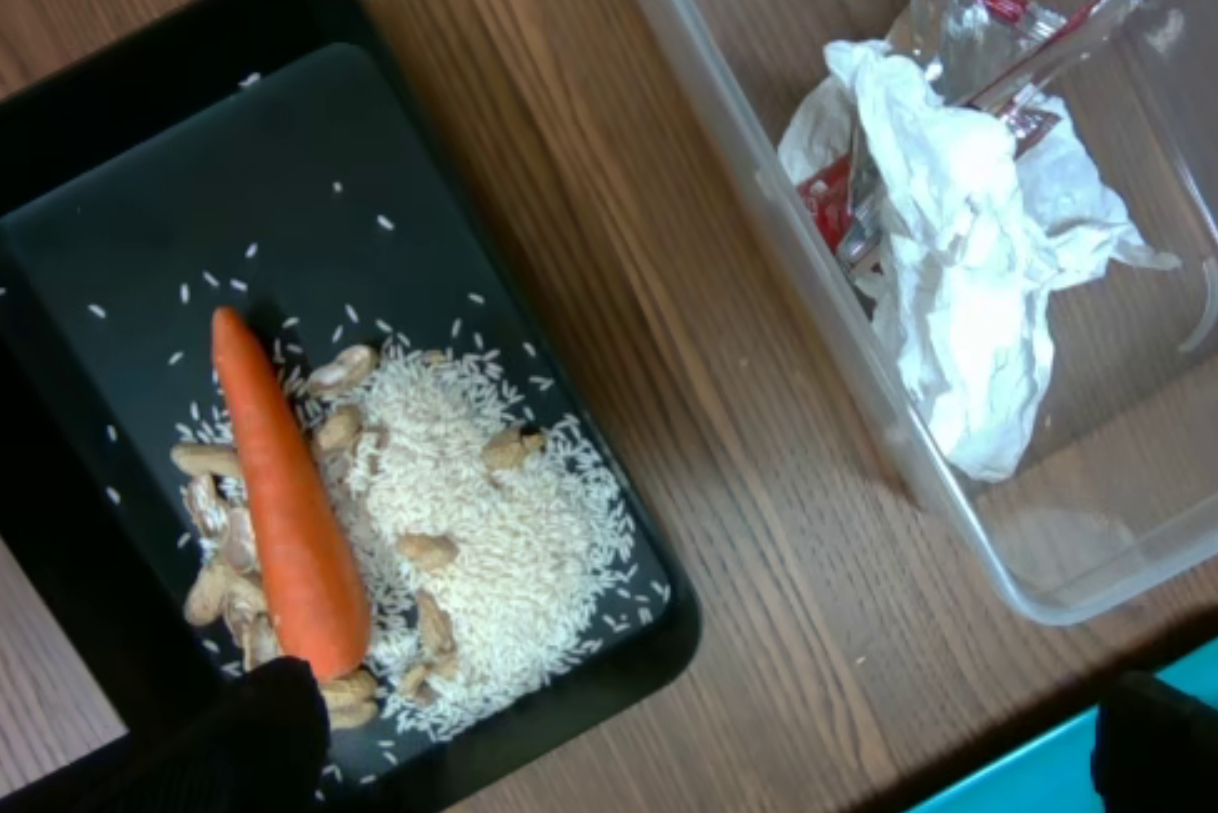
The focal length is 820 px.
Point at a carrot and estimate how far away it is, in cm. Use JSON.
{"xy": [306, 561], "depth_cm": 28.1}
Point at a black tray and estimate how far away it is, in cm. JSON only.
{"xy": [101, 191], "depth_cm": 29.1}
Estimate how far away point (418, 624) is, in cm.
30.4
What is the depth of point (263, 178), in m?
0.295
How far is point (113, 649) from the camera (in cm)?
27.5
